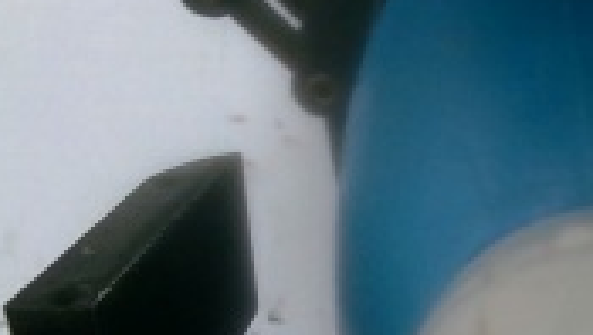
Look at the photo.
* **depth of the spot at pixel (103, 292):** 84 millimetres.
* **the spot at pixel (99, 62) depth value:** 419 millimetres.
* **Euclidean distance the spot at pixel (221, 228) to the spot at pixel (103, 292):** 31 millimetres.
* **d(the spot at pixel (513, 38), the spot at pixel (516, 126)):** 9 millimetres.
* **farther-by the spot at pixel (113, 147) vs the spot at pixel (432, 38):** 351 millimetres.
